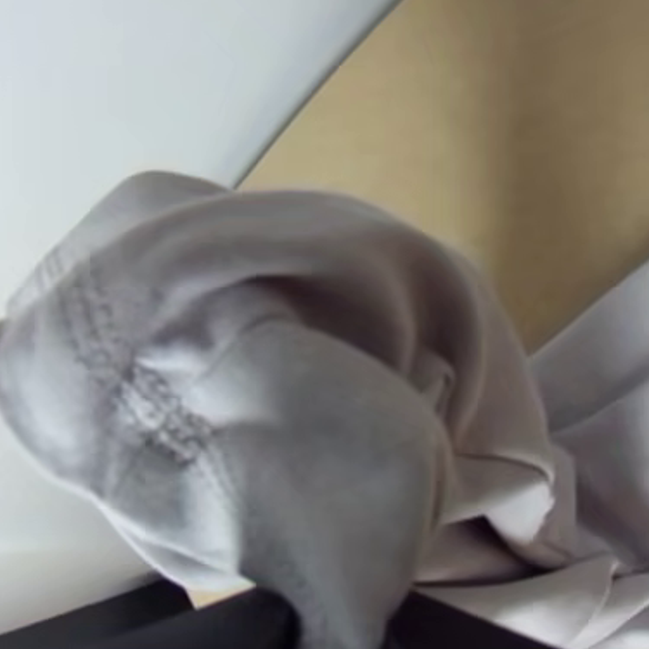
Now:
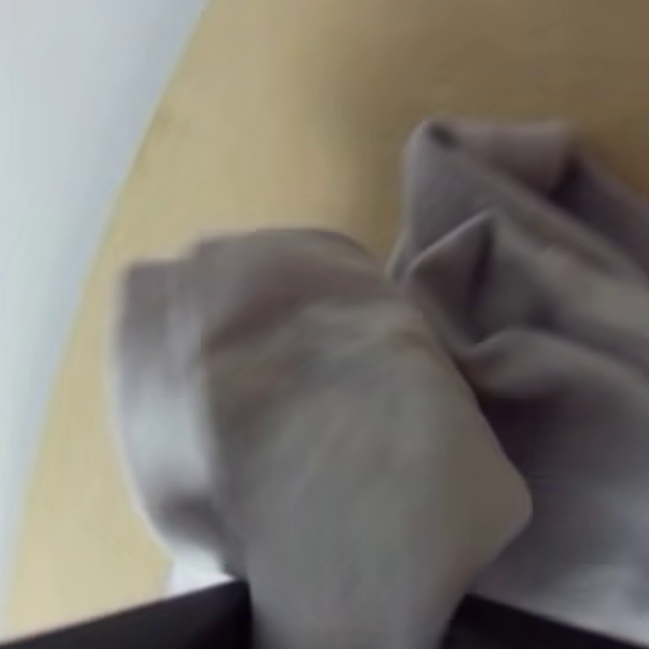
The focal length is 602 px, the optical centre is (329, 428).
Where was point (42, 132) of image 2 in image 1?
out of view
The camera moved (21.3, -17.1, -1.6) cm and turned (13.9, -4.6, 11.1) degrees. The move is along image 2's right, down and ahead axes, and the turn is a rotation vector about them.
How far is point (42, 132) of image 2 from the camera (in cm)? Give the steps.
Match in image 1: out of view, so can't triangulate
Depth ≈ 26.7 cm
